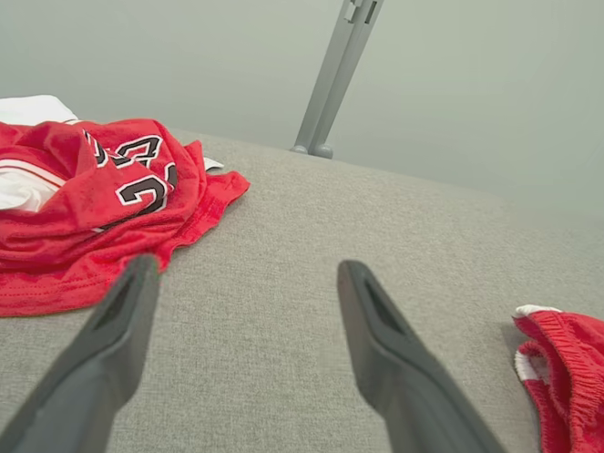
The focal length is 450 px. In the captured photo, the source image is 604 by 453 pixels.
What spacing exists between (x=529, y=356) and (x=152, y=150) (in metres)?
0.328

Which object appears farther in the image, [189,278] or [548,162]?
[548,162]

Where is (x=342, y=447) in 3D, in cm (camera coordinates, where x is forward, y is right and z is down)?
(24.6, 2.2, 12.3)

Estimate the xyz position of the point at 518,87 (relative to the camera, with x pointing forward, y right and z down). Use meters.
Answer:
(0.886, 0.390, -0.251)

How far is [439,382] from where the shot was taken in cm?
7.3

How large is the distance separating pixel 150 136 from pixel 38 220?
0.143m

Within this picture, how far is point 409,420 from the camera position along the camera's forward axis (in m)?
0.070

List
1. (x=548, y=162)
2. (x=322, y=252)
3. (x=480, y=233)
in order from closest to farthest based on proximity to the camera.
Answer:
(x=322, y=252) → (x=480, y=233) → (x=548, y=162)

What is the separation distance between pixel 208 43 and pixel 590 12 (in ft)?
2.107

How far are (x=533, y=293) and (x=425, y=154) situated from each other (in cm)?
55.1

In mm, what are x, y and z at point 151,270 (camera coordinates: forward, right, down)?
(95, -33, 10)

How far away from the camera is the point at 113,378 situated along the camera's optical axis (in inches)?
2.87

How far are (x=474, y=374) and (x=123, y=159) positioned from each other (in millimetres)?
290

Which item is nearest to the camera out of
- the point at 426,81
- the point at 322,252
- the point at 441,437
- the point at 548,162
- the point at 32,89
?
the point at 441,437

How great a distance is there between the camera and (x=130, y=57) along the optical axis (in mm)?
673

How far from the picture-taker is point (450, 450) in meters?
0.064

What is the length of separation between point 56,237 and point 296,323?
162 millimetres

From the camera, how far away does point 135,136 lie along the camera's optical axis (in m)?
0.362

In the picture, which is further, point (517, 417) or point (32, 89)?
point (32, 89)

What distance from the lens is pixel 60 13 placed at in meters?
0.610

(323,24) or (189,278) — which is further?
(323,24)

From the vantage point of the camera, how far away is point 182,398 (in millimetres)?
231

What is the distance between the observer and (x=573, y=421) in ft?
0.911
